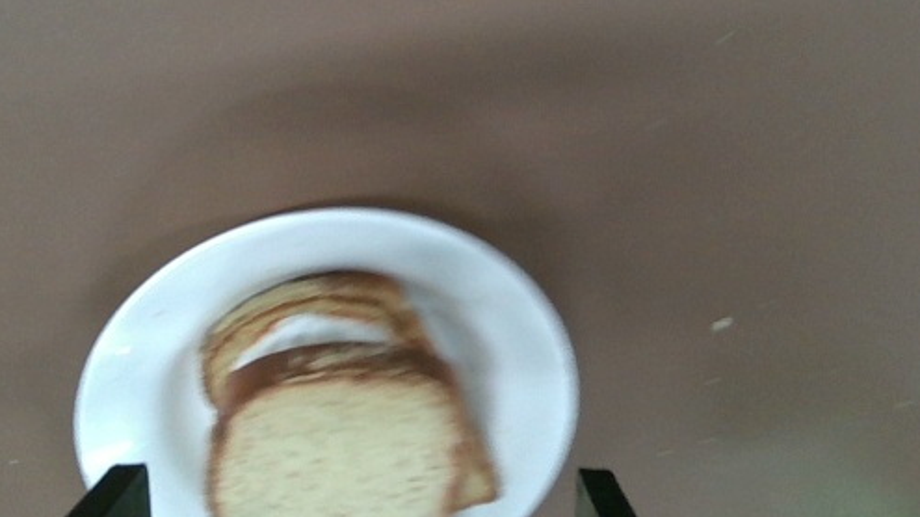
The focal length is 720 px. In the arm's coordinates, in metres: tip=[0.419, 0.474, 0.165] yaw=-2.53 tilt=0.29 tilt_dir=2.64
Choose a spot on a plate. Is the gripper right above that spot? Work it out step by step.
Plate: pixel (525, 354)
Where the gripper would land: (340, 240)
Error right in the image: about 0.081 m
Error up in the image: about -0.063 m
Image right, in the arm's axes = (cos(yaw), sin(yaw)) = (cos(-2.53), sin(-2.53)) = (-0.819, -0.574)
Image up, in the arm's axes = (-sin(yaw), cos(yaw)) = (0.574, -0.819)
Move = error right * image right + error up * image up = 0.081 * (-0.819, -0.574) + (-0.063) * (0.574, -0.819) = (-0.103, 0.005) m
Goal = tip + move = (0.419, 0.474) + (-0.103, 0.005) = (0.316, 0.479) m
Length of the move = sqrt((-0.103)^2 + 0.005^2) = 0.103 m
Lined up (within 0.02 m)? 0.103 >= 0.02, so no
